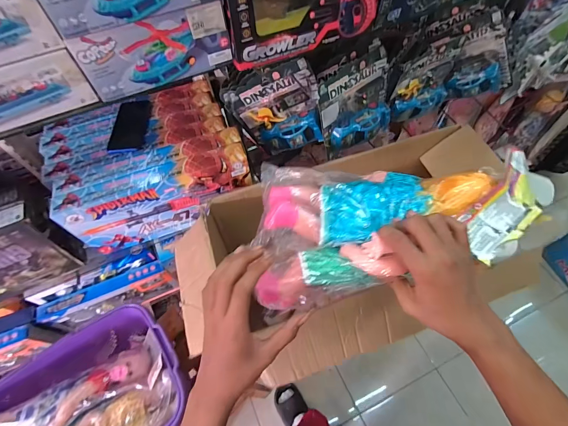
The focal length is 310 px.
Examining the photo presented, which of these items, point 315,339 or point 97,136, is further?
point 97,136

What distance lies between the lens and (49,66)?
1.329 feet

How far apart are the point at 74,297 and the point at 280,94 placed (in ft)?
2.556

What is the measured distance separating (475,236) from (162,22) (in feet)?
1.608

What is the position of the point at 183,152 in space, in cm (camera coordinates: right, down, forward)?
(-22.0, -13.4, 68.4)

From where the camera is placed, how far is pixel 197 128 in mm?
717

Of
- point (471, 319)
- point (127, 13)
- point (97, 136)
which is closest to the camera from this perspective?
point (471, 319)

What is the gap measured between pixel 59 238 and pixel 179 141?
0.345 metres

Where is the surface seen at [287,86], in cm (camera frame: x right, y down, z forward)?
(0.7, -27.8, 68.5)

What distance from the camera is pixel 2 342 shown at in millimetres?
826

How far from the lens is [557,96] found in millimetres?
1258

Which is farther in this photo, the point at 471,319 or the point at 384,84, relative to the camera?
the point at 384,84

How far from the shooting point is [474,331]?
34.0cm

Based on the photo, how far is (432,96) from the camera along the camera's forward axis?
822mm

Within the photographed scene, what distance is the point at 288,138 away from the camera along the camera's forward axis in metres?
0.743

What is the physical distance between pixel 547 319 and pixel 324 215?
5.764ft

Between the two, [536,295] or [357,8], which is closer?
[357,8]

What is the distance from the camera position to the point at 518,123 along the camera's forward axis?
136.2cm

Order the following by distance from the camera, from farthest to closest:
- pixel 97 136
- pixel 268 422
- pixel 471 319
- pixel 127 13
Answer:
1. pixel 268 422
2. pixel 97 136
3. pixel 127 13
4. pixel 471 319

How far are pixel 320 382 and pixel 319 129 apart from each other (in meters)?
1.149

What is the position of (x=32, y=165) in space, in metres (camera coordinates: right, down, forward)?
(-0.633, -0.119, 0.784)

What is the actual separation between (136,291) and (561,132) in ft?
6.223

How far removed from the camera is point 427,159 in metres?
0.778
